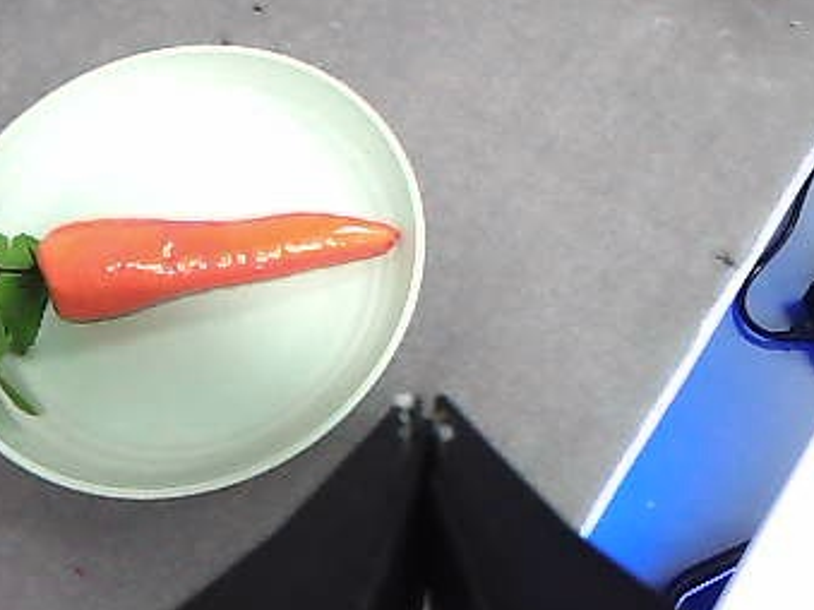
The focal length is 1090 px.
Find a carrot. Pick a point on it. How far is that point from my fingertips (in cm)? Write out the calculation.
Where the fingertips would meet: at (423, 433), depth ≈ 13.3 cm
Carrot: at (109, 270), depth ≈ 42.1 cm
Ahead = object depth − fingertip depth = 42.1 − 13.3 = 28.8 cm
Right of the fingertips ≈ -12.1 cm
Down from the fingertips ≈ -0.5 cm
Distance = √(ahead² + right² + down²) = √(28.8² + (-12.1)² + (-0.5)²) = 31.2 cm
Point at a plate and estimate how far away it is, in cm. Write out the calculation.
Pixel: (183, 397)
Edge pixels: (177, 49), (177, 495)
Size in pixels = 495 − 49 = 446 px
True size ≈ 19.0 cm
Distance = focal length × true size ÷ size in pixels = 1090 × 19.0 ÷ 446 = 46.4 cm
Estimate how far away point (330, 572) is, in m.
0.089
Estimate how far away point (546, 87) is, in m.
0.493
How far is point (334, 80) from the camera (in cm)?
46.2
